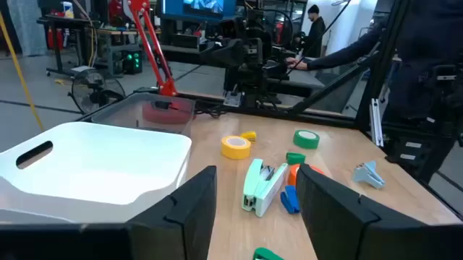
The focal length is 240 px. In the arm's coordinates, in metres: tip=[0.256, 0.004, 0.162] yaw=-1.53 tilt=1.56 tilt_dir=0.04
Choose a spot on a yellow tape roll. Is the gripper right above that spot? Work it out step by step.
Yellow tape roll: at (235, 144)
Spot straight below the gripper: below the picture
Gap right in the picture ≈ 0.011 m
Gap up in the picture ≈ 0.364 m
Picture right, in the arm's axes = (cos(yaw), sin(yaw)) = (cos(-1.53), sin(-1.53)) = (0.041, -0.999)
Picture up, in the arm's axes = (-sin(yaw), cos(yaw)) = (0.999, 0.041)
Move = gap right × picture right + gap up × picture up = 0.011 × (0.041, -0.999) + 0.364 × (0.999, 0.041) = (0.364, 0.004) m
New position = tip + move = (0.256, 0.004) + (0.364, 0.004) = (0.620, 0.008) m
Length of the move = √(0.364² + 0.004²) = 0.364 m
Lined up (within 0.02 m)? 0.364 ≥ 0.02, so no
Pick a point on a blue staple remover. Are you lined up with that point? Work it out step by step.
Blue staple remover: at (365, 175)
Spot straight below the gripper: below the picture
Gap right in the picture ≈ 0.258 m
Gap up in the picture ≈ 0.287 m
Picture right, in the arm's axes = (cos(yaw), sin(yaw)) = (cos(-1.53), sin(-1.53)) = (0.041, -0.999)
Picture up, in the arm's axes = (-sin(yaw), cos(yaw)) = (0.999, 0.041)
Move = gap right × picture right + gap up × picture up = 0.258 × (0.041, -0.999) + 0.287 × (0.999, 0.041) = (0.297, -0.246) m
New position = tip + move = (0.256, 0.004) + (0.297, -0.246) = (0.553, -0.242) m
Length of the move = √(0.297² + (-0.246)²) = 0.386 m
Lined up (within 0.02 m)? 0.386 ≥ 0.02, so no
